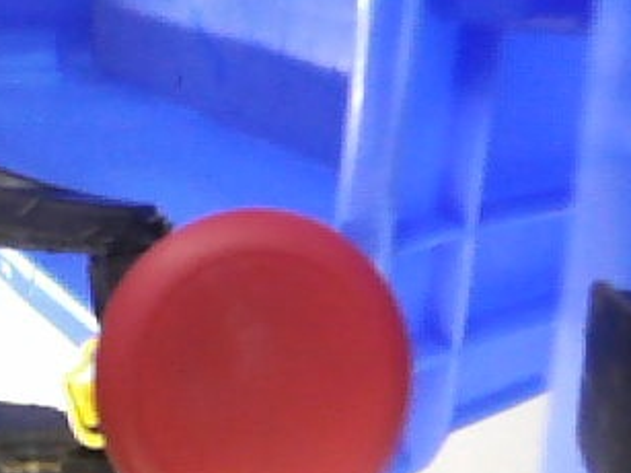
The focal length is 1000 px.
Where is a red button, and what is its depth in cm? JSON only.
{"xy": [255, 362], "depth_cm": 12.2}
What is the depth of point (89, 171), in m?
0.41
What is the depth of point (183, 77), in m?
0.51
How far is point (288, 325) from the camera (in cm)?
12.2
